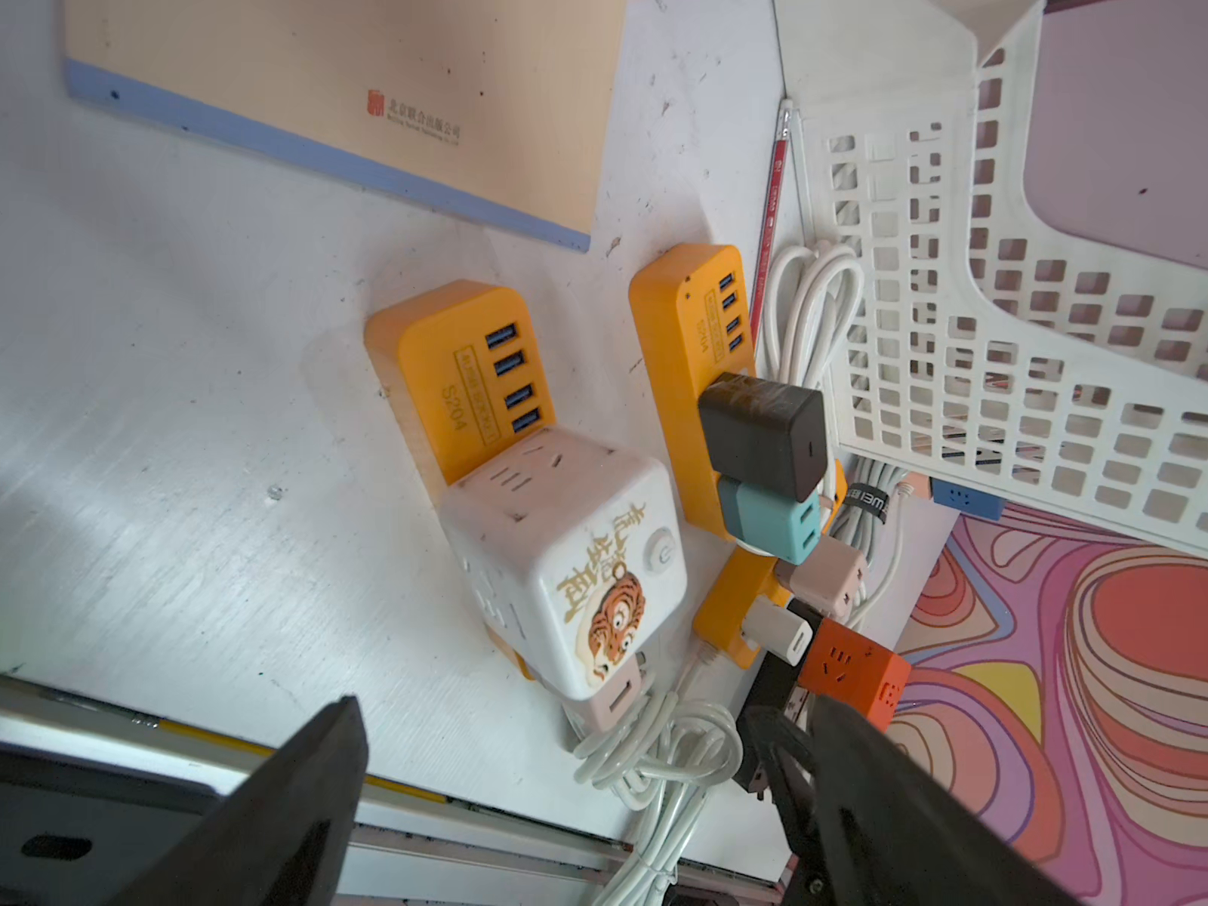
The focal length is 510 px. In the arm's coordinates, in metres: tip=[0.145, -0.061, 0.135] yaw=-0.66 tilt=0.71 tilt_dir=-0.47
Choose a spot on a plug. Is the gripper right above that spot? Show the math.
Plug: pixel (762, 420)
Spot straight below the gripper: (361, 496)
Offset right in the image ≈ 0.158 m
Offset up in the image ≈ 0.011 m
Image right, in the arm's axes = (cos(yaw), sin(yaw)) = (cos(-0.66), sin(-0.66)) = (0.790, -0.613)
Image up, in the arm's axes = (-sin(yaw), cos(yaw)) = (0.613, 0.790)
Move = offset right · image right + offset up · image up = 0.158 · (0.790, -0.613) + 0.011 · (0.613, 0.790) = (0.132, -0.088) m
Target = tip + move = (0.145, -0.061) + (0.132, -0.088) = (0.277, -0.149) m
Length of the move = √(0.132² + (-0.088)²) = 0.159 m
Lined up (within 0.02 m)? 0.159 ≥ 0.02, so no
